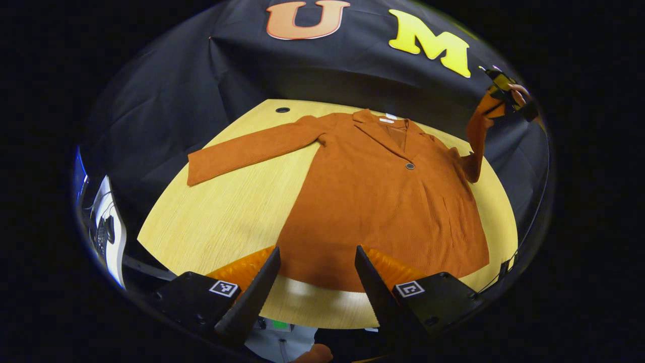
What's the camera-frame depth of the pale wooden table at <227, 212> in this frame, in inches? around 9.3 in
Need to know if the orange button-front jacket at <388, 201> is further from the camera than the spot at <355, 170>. no
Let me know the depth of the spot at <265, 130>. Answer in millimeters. around 410 mm
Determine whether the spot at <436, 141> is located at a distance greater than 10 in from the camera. yes
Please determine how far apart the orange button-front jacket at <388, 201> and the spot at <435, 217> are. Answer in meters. around 0.110 m
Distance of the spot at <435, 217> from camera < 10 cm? no
